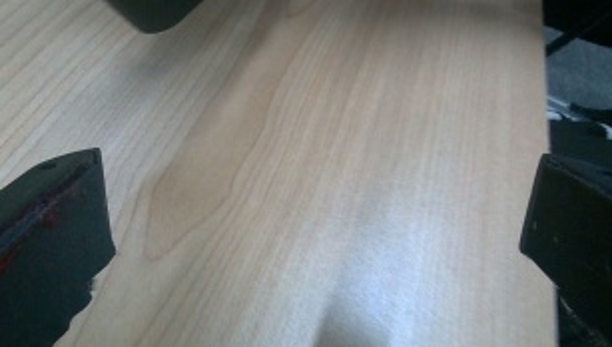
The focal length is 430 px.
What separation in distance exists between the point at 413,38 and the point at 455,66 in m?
0.024

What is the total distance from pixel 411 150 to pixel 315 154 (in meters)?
0.040

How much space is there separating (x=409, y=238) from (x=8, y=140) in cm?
13.6

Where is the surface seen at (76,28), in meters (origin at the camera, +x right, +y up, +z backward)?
(-0.092, 0.058, -0.164)

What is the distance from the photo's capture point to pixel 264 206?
5.66 inches

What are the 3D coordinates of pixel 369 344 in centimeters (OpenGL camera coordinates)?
(1.8, -4.9, -12.9)

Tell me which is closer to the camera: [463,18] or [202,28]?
[202,28]

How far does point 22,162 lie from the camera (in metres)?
0.130

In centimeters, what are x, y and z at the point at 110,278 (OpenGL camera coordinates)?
(-5.5, -2.9, -11.9)

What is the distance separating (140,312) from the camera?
117 millimetres

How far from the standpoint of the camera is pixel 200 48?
0.575ft

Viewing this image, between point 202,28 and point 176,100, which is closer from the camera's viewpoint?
point 176,100

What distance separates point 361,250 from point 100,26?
0.135 meters

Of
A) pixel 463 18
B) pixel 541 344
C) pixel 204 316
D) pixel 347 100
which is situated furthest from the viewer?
pixel 463 18

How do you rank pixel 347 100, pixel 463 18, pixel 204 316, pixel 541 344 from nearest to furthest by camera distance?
pixel 204 316 → pixel 541 344 → pixel 347 100 → pixel 463 18

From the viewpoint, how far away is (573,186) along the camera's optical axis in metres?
0.083

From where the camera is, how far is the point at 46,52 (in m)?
0.155

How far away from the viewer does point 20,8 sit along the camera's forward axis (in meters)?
0.163

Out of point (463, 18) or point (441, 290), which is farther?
point (463, 18)

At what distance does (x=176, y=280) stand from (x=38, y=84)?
8.8 centimetres

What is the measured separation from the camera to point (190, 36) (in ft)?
0.583

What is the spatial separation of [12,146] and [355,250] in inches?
4.55

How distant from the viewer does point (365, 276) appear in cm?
14.0
